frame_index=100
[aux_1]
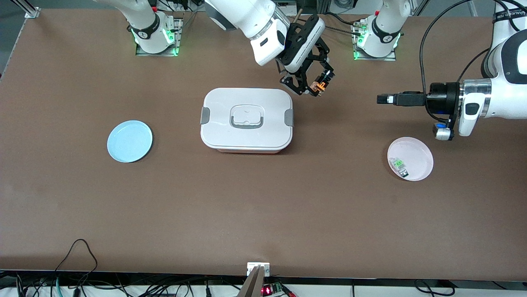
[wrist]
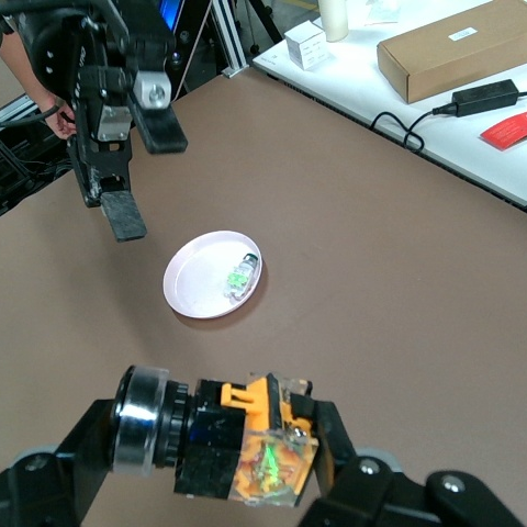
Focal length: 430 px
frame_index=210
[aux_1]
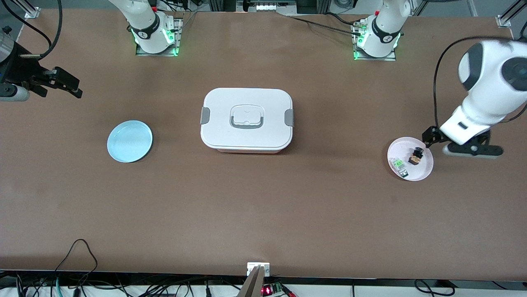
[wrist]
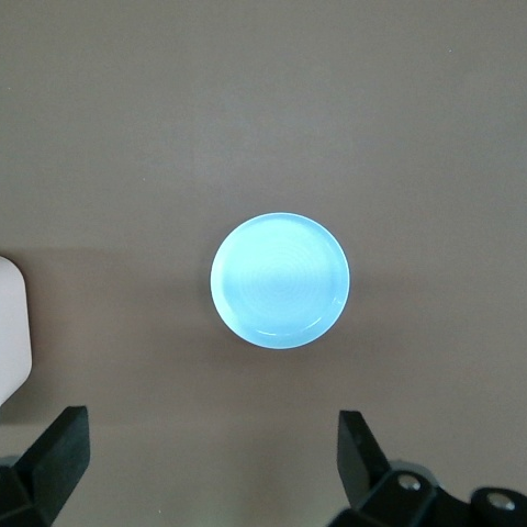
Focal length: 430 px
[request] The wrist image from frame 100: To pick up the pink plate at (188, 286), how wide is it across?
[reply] 18.0 centimeters
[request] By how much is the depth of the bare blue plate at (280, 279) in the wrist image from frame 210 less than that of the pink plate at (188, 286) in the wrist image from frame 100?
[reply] 16.7 centimeters
